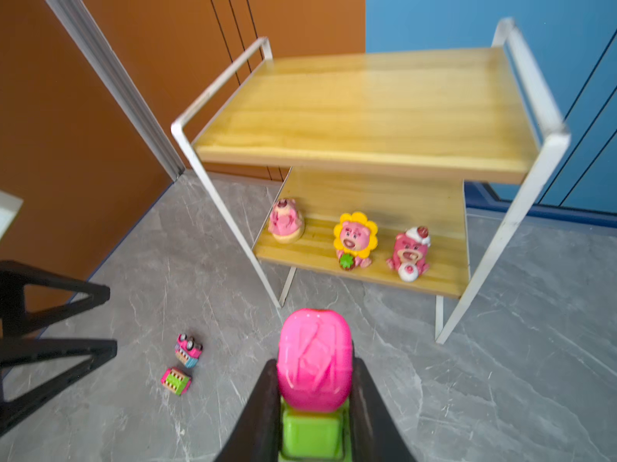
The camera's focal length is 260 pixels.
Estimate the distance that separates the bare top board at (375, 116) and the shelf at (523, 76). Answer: Approx. 112mm.
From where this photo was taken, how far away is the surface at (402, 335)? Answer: Approx. 438mm.
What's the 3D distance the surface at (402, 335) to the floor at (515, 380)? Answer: Approx. 161mm.
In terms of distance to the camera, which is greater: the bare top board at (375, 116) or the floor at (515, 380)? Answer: The floor.
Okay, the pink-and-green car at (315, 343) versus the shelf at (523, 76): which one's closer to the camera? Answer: The pink-and-green car.
